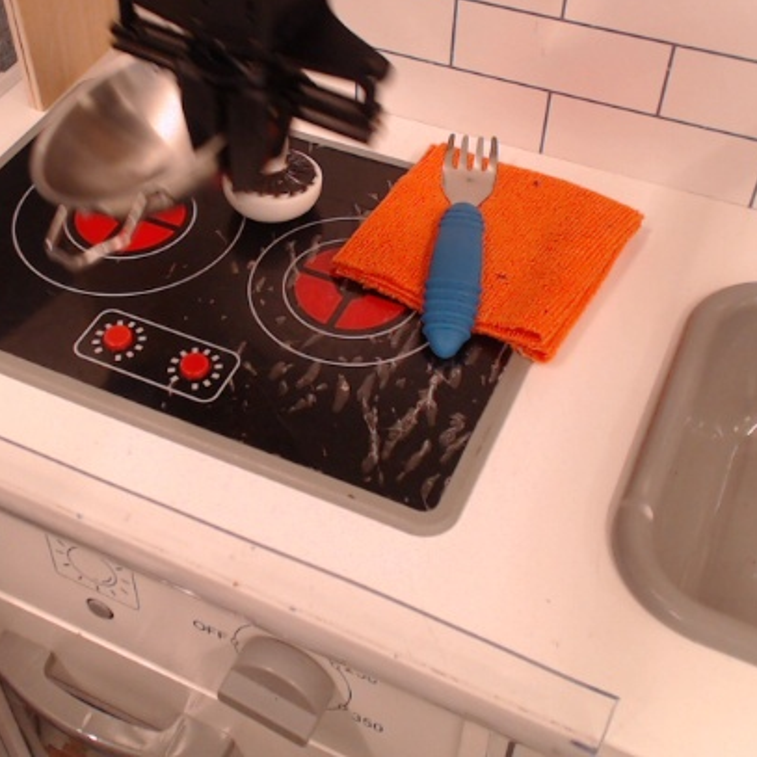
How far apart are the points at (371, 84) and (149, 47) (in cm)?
8.4
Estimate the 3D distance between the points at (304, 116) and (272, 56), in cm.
2.6
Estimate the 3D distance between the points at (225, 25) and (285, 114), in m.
0.037
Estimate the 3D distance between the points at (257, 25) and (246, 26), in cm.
0.4
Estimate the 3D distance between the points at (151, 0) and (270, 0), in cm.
4.8
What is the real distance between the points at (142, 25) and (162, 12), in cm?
2.6
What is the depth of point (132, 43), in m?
0.389
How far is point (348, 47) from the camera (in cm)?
36.2
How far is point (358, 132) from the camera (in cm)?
36.7
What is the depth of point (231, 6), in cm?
34.9
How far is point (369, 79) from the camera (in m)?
0.352
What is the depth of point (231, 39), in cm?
35.8
